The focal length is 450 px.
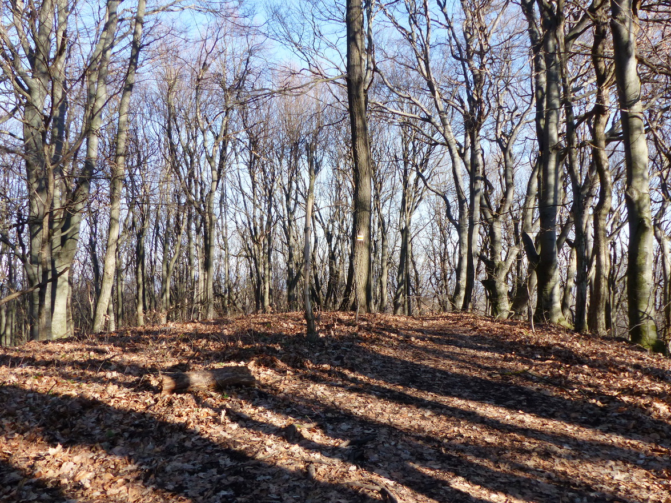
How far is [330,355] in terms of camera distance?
6.89 metres

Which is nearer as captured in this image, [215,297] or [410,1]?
[410,1]

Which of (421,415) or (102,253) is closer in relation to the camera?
(421,415)

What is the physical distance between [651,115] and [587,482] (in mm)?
12618

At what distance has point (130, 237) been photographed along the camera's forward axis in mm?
23529

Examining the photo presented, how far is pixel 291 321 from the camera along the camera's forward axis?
30.5 ft

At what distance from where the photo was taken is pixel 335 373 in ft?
20.3

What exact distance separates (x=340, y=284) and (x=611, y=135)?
7.78 m

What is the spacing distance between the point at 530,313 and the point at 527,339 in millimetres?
1053

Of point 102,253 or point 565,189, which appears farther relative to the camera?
point 102,253

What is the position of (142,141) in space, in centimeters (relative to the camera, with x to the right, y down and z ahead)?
(-861, -492, 1987)

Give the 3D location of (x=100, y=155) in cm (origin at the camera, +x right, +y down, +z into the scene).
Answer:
(-753, -310, 1430)

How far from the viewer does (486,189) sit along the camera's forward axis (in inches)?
582

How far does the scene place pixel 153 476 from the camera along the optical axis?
3.63 metres

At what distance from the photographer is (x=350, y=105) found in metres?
10.9

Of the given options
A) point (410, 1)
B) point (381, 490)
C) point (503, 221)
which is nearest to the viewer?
point (381, 490)

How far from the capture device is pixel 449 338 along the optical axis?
885 cm

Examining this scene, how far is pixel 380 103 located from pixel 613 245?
12566 millimetres

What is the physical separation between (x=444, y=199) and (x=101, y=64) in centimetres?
1151

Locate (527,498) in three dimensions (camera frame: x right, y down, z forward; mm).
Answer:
(1488, 1907, 3442)

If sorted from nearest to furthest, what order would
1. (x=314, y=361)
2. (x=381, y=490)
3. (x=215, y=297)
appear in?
(x=381, y=490)
(x=314, y=361)
(x=215, y=297)

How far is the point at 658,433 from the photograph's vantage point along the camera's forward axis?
448 cm

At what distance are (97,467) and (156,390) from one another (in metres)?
1.39
